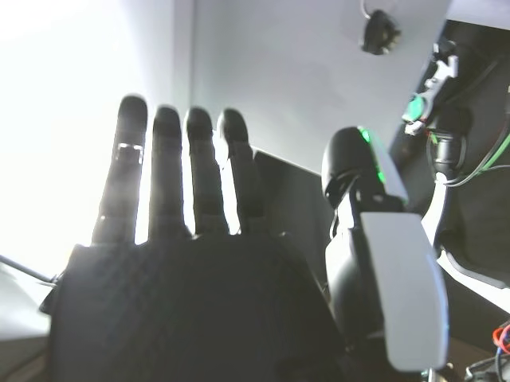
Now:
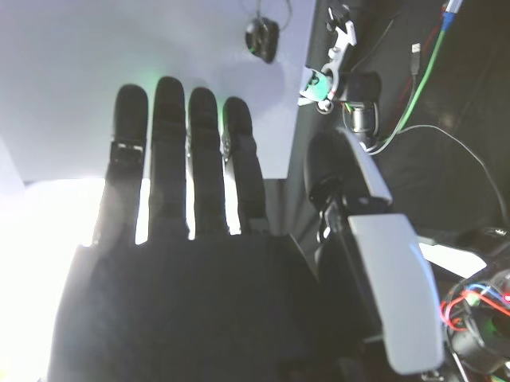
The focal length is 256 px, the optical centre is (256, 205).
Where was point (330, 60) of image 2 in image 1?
[426, 89]
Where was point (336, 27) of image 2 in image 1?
[438, 60]
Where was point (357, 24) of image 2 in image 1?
[459, 60]
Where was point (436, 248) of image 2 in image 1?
[503, 291]
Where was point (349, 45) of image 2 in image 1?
[449, 77]
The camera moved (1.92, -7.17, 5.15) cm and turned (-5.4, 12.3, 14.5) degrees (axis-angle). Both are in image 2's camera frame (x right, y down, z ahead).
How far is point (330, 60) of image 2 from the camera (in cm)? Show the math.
Match in image 1: (426, 89)
Lens distortion: too large to triangulate
Depth by eye ~ 44.7 cm
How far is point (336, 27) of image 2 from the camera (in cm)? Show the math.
Match in image 1: (438, 60)
Lens distortion: too large to triangulate
Depth by eye ~ 39.9 cm
